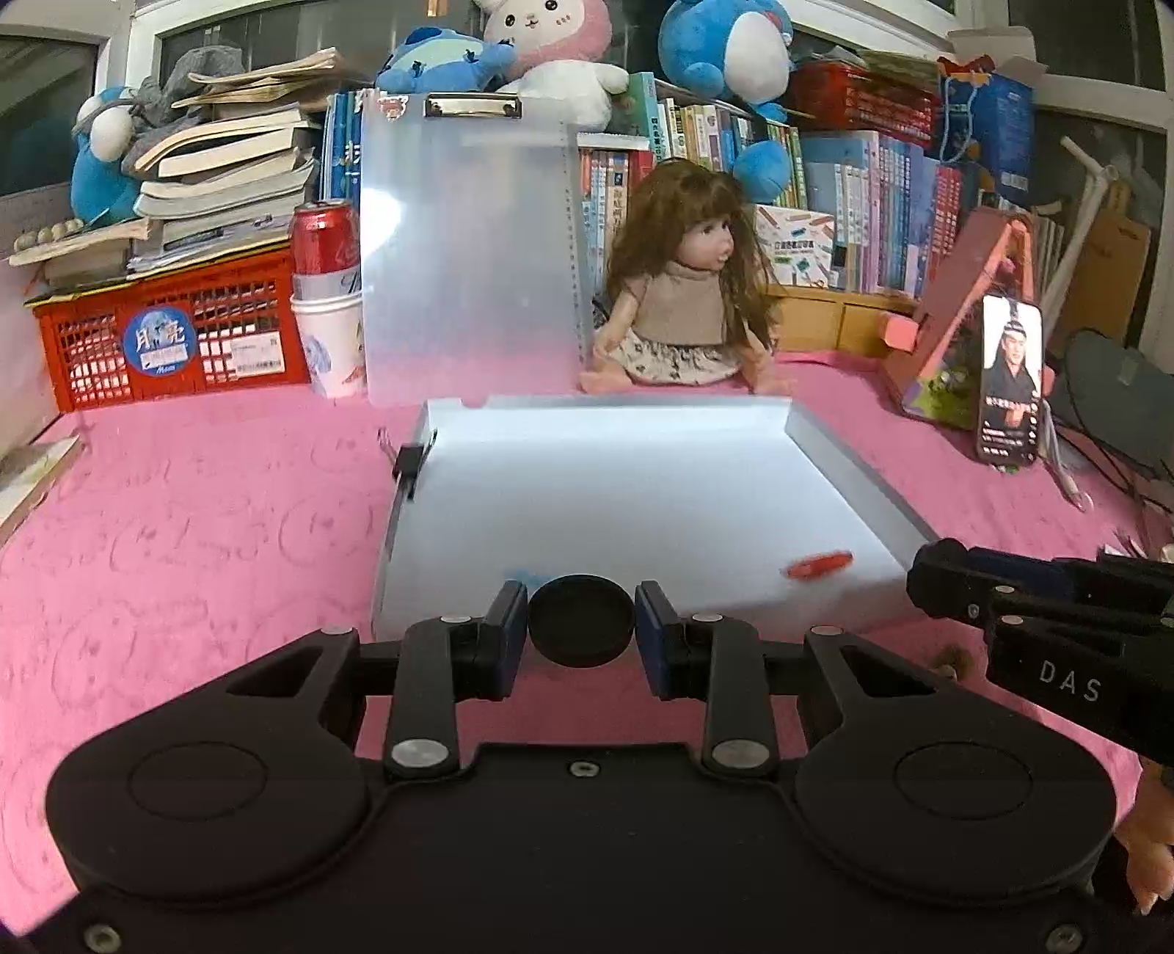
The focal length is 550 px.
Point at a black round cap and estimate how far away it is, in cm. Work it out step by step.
Position in the image: (582, 619)
Edge pixels: (581, 574), (581, 668)
Apparent span = 668 - 574 = 94 px
True span: about 2.9 cm
Distance = focal length * true span / apparent span = 550 * 2.9 / 94 = 17.0 cm
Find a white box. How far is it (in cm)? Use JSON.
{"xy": [844, 454], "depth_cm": 37.4}
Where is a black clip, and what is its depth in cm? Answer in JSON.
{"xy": [409, 462], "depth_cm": 32.0}
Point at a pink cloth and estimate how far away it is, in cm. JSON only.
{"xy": [183, 530], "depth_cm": 29.6}
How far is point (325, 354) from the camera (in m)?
0.470
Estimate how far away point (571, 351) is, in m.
0.532
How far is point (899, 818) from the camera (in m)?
0.043
